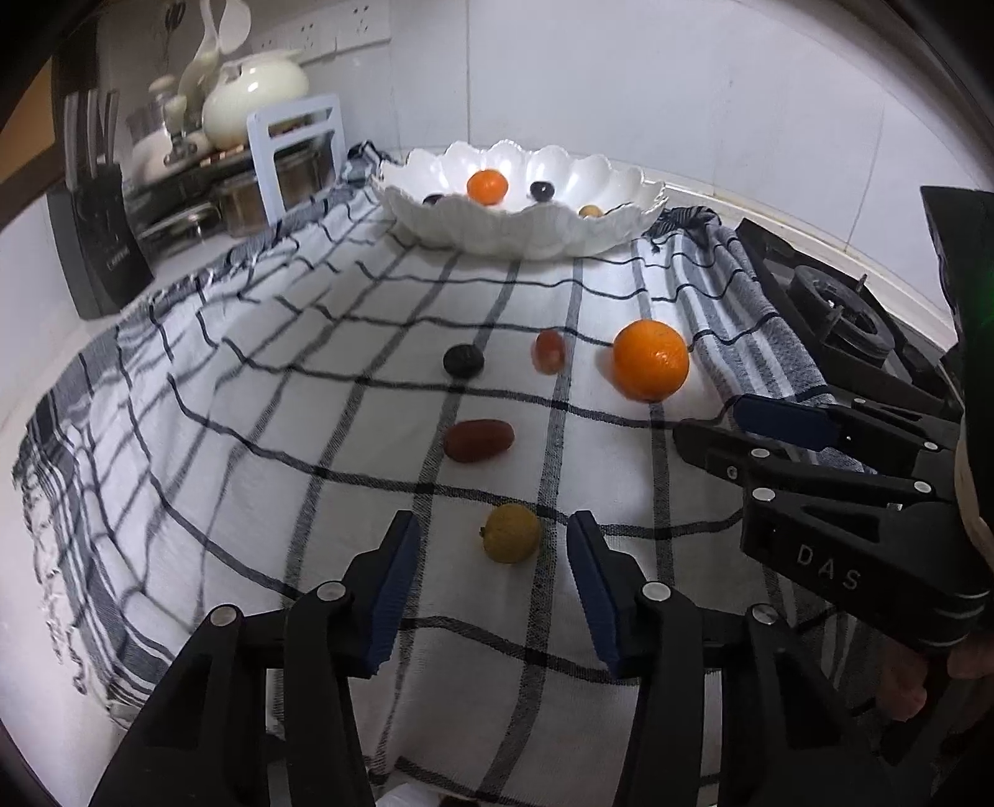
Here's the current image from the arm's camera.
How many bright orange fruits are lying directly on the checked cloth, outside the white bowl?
There is one bright orange fruit directly on the cloth.

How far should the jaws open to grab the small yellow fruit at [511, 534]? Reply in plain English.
My estimate is 22 mm.

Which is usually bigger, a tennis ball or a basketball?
A basketball

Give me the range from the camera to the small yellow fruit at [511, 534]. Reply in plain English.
It's about 135 mm away.

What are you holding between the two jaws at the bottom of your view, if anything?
Nothing, the jaws are open

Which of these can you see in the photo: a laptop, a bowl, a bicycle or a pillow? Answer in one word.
Bowl

